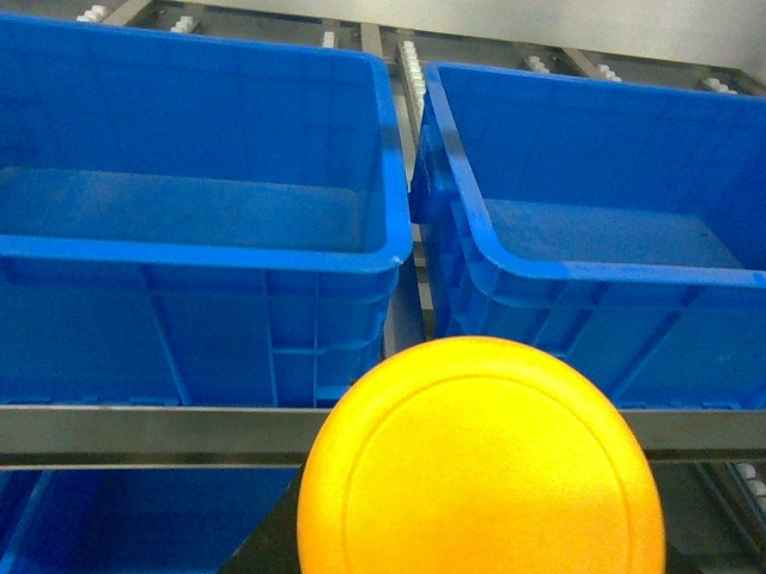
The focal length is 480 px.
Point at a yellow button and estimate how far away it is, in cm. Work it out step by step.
Location: (478, 462)
Edge pixels: (309, 455), (644, 455)
Size in pixels = 644 - 309 = 335 px
Actual size: about 5.6 cm
Distance = focal length * actual size / size in pixels = 480 * 5.6 / 335 = 8.0 cm
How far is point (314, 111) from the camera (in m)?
0.497
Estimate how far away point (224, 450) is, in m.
0.360
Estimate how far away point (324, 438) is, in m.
0.081
